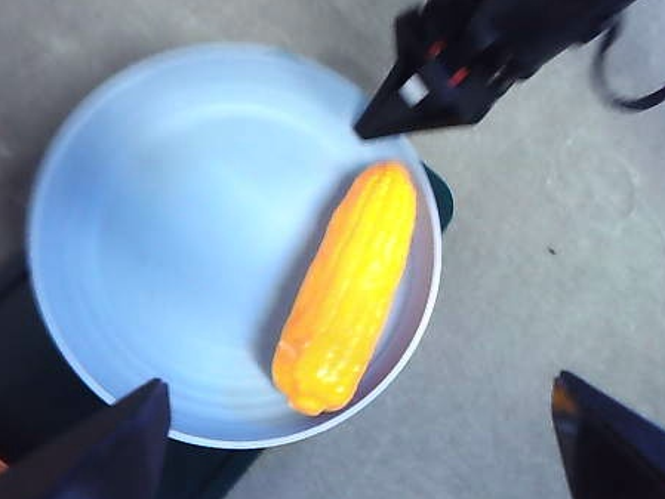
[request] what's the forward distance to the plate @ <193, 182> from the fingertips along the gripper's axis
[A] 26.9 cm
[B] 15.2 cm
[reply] A
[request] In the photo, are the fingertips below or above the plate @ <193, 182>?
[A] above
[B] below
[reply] B
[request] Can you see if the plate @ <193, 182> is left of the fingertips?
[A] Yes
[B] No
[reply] A
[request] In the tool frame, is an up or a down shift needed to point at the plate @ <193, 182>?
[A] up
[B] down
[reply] B
